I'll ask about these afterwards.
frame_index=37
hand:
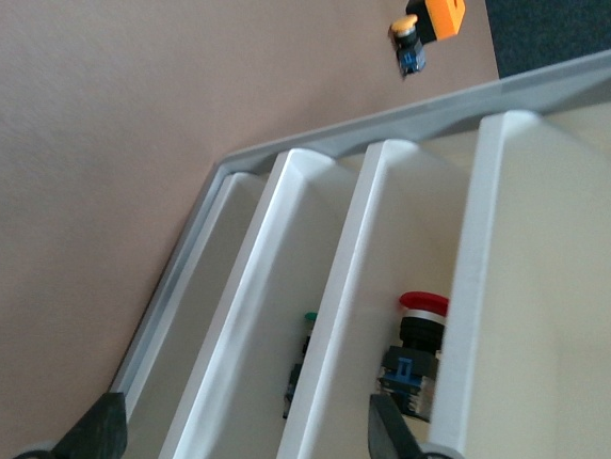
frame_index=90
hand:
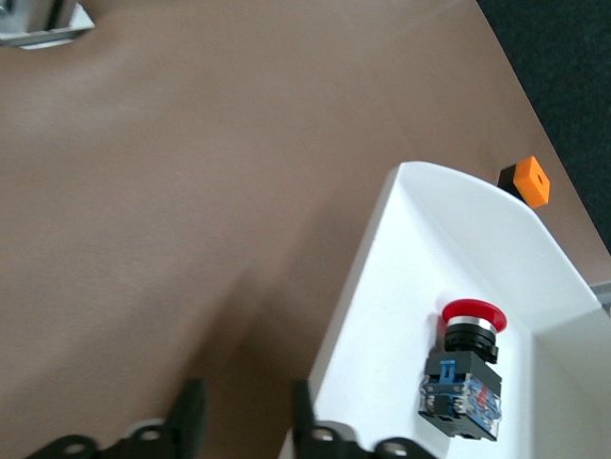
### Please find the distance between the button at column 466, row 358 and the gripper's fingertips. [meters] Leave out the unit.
0.144

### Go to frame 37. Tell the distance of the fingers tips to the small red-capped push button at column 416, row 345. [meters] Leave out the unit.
0.151

